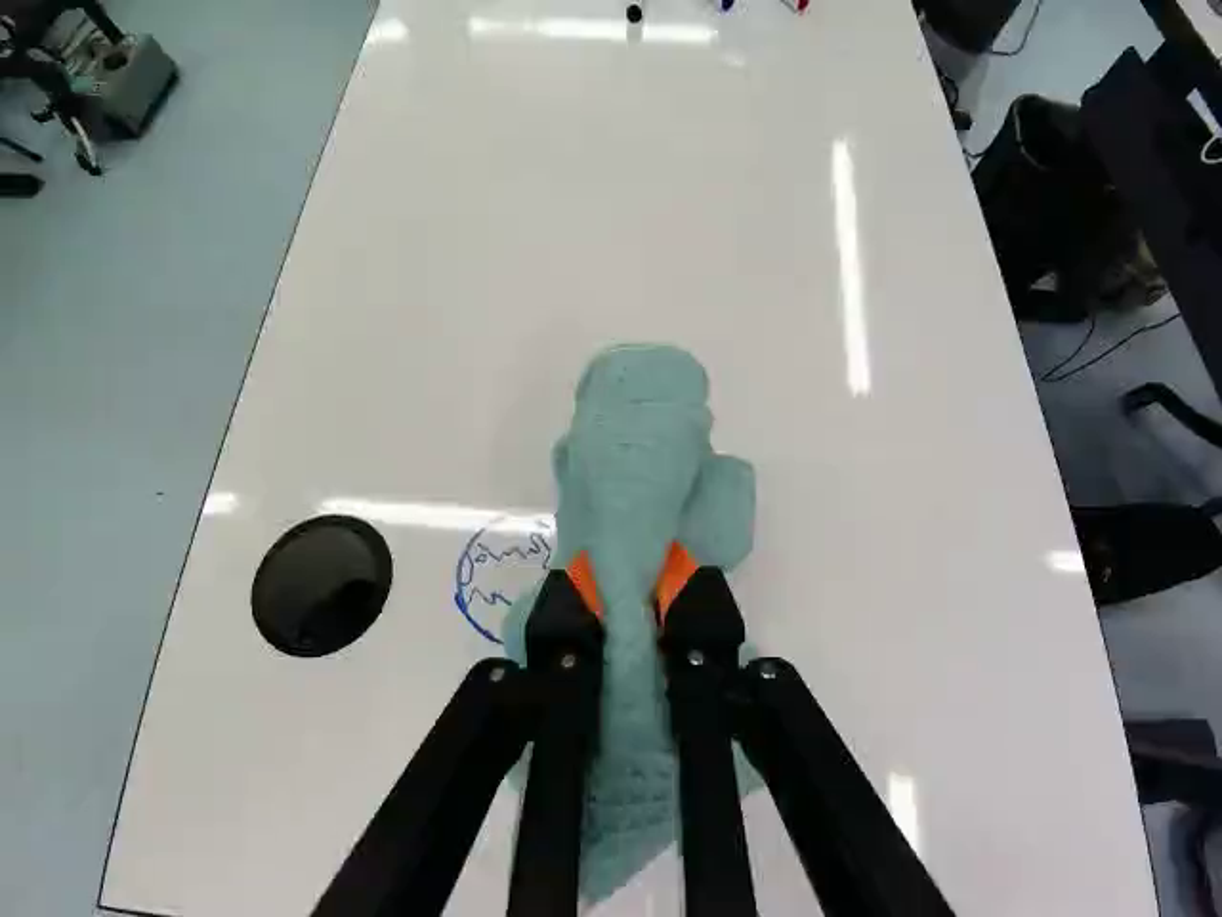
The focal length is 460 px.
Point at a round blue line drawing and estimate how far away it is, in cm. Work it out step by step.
Position in the image: (503, 562)
Opposite edges: (466, 620), (525, 526)
Apparent size = √((525 - 466)² + (620 - 526)²) = 111 px
True size ≈ 6.9 cm
Distance = focal length · true size / apparent size = 460 · 6.9 / 111 = 28.6 cm
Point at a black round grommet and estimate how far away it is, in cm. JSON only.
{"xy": [319, 591], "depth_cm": 29.2}
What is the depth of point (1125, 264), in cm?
118.9
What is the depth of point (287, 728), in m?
0.268
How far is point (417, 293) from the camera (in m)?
0.366
